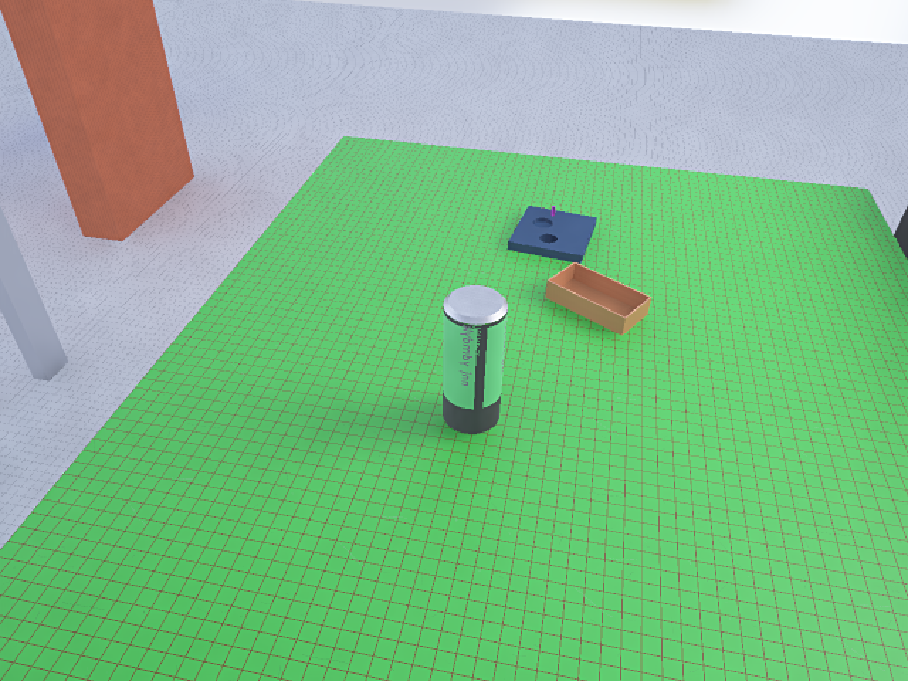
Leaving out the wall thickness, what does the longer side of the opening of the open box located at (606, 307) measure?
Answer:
100 mm
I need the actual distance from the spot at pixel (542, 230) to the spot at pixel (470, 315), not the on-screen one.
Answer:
381 mm
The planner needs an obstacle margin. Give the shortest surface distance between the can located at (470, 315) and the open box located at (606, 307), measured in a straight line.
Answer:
177 mm
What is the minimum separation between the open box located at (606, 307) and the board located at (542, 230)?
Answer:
36 mm
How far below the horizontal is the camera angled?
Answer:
39 deg
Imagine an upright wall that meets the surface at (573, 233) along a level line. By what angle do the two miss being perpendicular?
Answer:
0 deg
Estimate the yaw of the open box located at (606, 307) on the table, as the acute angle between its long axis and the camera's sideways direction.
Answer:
43 deg
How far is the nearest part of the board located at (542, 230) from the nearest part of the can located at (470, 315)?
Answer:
271 mm
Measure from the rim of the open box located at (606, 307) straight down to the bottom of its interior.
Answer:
22 mm
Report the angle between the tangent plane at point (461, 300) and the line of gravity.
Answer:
90 deg
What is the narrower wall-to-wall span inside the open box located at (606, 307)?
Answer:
50 mm
